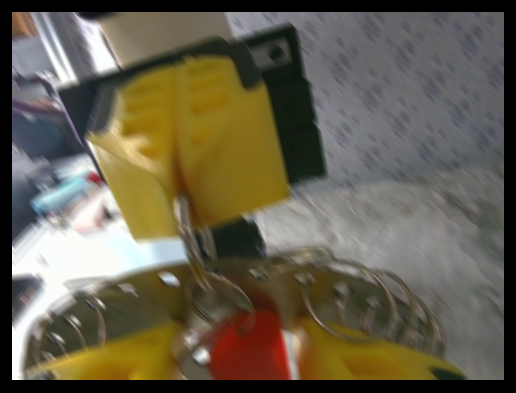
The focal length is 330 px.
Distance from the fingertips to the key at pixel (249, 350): 6 mm.
